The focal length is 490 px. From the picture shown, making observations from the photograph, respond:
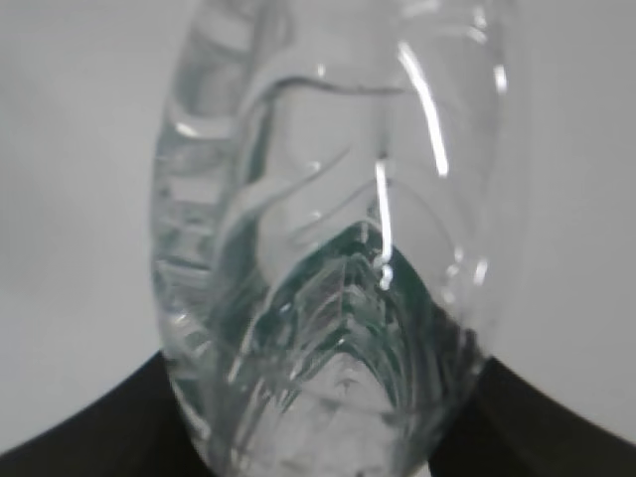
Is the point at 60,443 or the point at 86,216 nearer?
the point at 60,443

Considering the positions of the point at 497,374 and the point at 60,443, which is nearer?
the point at 60,443

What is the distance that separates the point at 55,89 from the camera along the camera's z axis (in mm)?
295

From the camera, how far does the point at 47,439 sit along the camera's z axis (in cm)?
6.6

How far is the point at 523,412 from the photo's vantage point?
7.3cm

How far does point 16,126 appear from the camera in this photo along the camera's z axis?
11.09 inches

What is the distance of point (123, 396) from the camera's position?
79mm

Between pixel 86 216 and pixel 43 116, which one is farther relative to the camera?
pixel 86 216

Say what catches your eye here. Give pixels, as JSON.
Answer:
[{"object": "bottle", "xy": [328, 248]}]

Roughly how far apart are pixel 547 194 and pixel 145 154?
0.998ft

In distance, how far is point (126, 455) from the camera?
6.2 cm

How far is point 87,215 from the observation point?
0.355 meters

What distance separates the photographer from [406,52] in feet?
1.154

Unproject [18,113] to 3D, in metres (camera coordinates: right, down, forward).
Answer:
(-0.172, -0.061, 0.280)

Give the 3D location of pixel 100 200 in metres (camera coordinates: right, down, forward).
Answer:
(-0.162, -0.015, 0.362)

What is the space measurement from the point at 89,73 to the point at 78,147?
4.9cm

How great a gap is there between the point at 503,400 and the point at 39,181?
0.314 meters

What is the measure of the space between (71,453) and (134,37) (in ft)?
1.079
